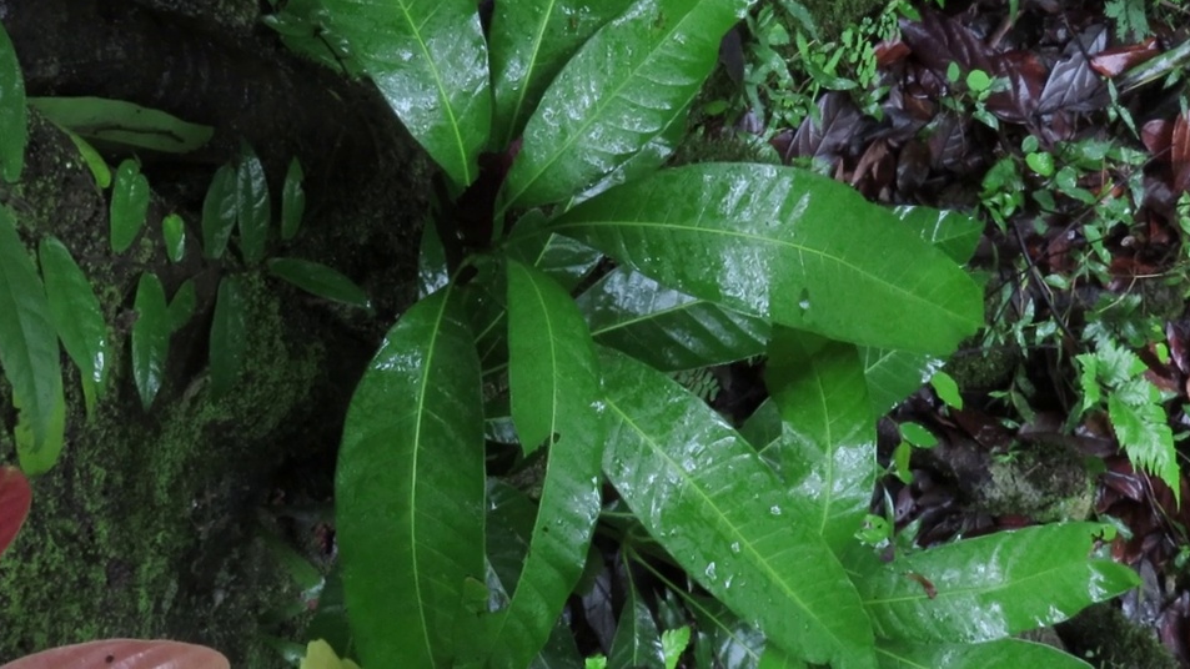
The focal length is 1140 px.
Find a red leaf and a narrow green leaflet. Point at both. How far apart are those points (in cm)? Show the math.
Red leaf: pixel (124, 657), depth ≈ 66.8 cm
Narrow green leaflet: pixel (783, 253), depth ≈ 92.5 cm
Offset across the image ≈ 48.9 cm
Depth offset = 92.5 - 66.8 = 25.7 cm
Total distance = √(offset across the image² + depth offset²) = √(48.9² + 25.7²) = 55.2 cm
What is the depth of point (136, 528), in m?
0.975
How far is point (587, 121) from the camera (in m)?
0.963
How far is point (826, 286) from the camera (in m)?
0.919
